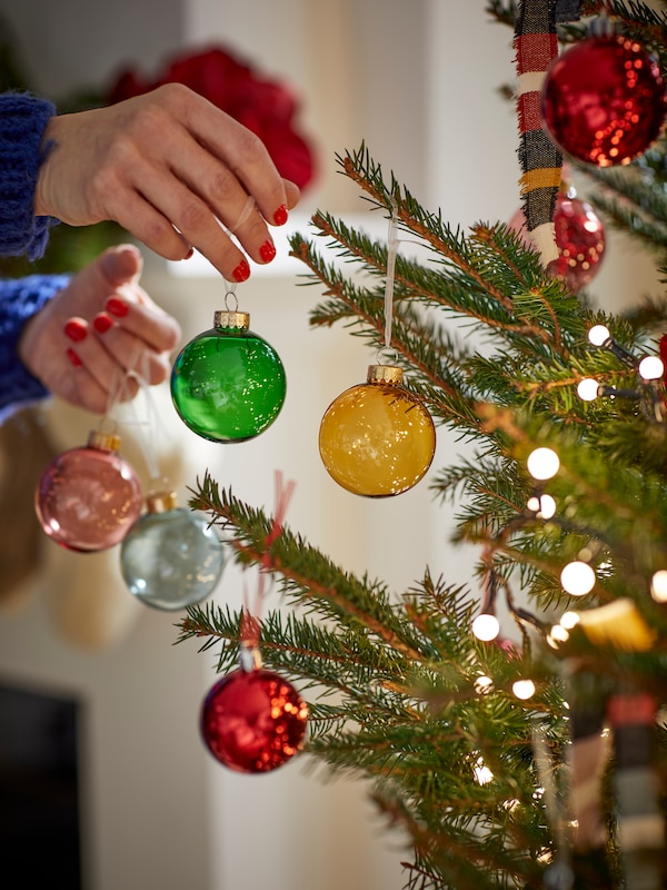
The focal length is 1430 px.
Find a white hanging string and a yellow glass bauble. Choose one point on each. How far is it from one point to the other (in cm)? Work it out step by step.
White hanging string: pixel (390, 272), depth ≈ 72.3 cm
Yellow glass bauble: pixel (377, 436), depth ≈ 71.1 cm
Gap in the image plane ≈ 8.4 cm
Depth gap = 72.3 - 71.1 = 1.2 cm
Straight-line distance = sqrt(gap in the image plane^2 + depth gap^2) = sqrt(8.4^2 + 1.2^2) = 8.5 cm
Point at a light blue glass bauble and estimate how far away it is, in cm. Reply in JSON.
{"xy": [171, 555], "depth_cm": 83.6}
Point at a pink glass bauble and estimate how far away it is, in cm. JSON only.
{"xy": [89, 496], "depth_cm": 84.3}
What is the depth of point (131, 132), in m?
0.718
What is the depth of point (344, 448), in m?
0.721
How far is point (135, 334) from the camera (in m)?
0.917
